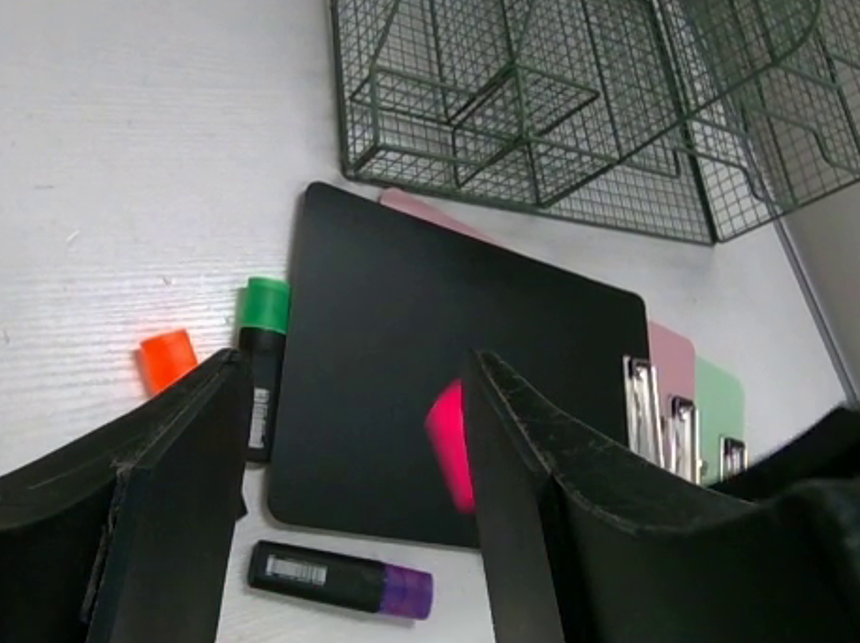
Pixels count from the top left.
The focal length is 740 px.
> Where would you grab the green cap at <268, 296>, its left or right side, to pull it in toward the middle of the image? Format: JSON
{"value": "right"}
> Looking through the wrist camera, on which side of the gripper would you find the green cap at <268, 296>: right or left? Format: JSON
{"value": "left"}
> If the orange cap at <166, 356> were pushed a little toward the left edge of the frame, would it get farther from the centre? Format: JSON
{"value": "yes"}
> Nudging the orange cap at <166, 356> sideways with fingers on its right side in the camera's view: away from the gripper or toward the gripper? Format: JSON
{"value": "away from the gripper"}
